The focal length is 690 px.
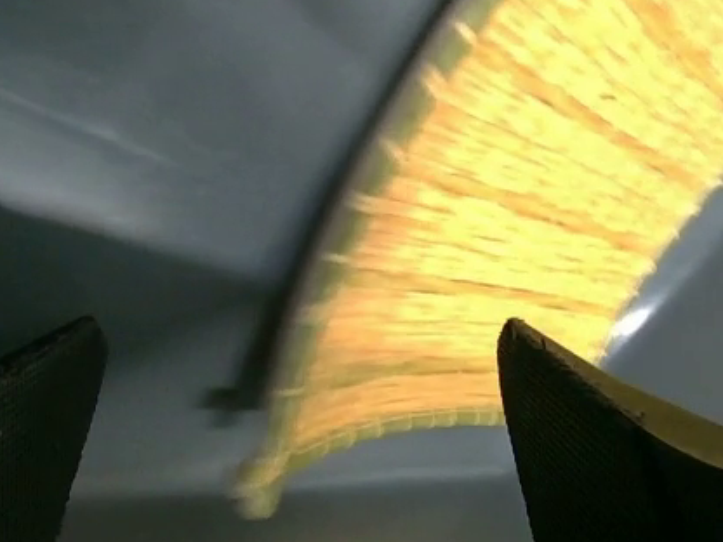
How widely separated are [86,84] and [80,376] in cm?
5.6

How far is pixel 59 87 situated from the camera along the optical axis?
4.64 inches

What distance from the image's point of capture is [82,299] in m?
0.148

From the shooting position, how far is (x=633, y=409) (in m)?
0.096

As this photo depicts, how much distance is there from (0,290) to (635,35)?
0.187m

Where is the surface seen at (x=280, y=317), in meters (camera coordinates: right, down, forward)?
(-0.023, 0.013, 0.193)

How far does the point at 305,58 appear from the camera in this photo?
146 millimetres

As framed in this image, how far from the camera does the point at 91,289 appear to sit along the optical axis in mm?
148

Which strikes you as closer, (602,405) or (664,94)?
(602,405)

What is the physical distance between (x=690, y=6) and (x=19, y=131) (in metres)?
0.198

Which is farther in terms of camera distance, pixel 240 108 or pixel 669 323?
pixel 669 323

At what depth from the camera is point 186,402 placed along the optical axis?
190 millimetres

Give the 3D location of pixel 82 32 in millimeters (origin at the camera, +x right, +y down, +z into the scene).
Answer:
(-48, -42, 114)

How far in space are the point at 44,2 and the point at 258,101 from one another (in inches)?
1.91

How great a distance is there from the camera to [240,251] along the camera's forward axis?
168mm

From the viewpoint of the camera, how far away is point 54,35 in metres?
0.112

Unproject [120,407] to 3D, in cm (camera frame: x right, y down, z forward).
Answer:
(-6.3, 3.5, 17.5)

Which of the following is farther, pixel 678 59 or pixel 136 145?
pixel 678 59

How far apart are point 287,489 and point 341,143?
5.29 inches

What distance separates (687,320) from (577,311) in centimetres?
9.8

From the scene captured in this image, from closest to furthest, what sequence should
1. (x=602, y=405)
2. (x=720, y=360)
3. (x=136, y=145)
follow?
(x=602, y=405)
(x=136, y=145)
(x=720, y=360)

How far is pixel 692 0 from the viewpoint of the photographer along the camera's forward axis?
212 mm

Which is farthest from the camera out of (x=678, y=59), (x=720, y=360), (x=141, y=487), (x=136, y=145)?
(x=720, y=360)
